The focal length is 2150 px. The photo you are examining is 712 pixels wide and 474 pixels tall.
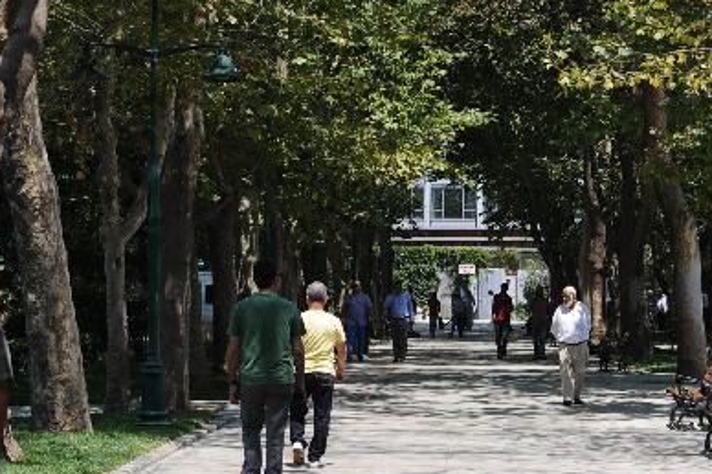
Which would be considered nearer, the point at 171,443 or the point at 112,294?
the point at 171,443

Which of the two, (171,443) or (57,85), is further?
(57,85)

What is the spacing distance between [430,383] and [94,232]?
7.56m

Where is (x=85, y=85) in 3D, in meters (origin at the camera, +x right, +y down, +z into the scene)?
(-3.85, -2.16, 31.04)

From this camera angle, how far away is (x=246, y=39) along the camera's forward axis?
32574mm

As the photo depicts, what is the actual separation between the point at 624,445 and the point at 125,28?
909cm

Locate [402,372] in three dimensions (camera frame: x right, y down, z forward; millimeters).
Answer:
(1056, 3040, 48526)

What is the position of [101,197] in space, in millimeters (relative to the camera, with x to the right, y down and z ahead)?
(-3501, -547, 30057)

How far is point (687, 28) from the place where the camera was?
2409cm

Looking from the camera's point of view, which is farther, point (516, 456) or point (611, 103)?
point (611, 103)

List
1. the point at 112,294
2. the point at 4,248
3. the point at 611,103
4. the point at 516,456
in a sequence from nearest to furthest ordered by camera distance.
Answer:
1. the point at 516,456
2. the point at 112,294
3. the point at 611,103
4. the point at 4,248

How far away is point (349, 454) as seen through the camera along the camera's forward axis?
23705 mm

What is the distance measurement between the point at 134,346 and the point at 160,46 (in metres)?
27.4

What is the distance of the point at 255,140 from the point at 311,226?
11686 mm

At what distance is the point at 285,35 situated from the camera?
32.5 meters

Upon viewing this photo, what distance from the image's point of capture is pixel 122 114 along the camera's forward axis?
33.0 meters

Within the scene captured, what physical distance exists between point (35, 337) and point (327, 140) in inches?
410

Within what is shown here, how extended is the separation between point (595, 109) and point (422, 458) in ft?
46.7

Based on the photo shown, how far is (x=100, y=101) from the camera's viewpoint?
29163mm

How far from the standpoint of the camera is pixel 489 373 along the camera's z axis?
4719cm

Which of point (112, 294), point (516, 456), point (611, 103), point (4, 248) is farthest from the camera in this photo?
point (4, 248)

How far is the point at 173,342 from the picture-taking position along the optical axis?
30.4 metres

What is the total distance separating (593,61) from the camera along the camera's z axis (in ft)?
110
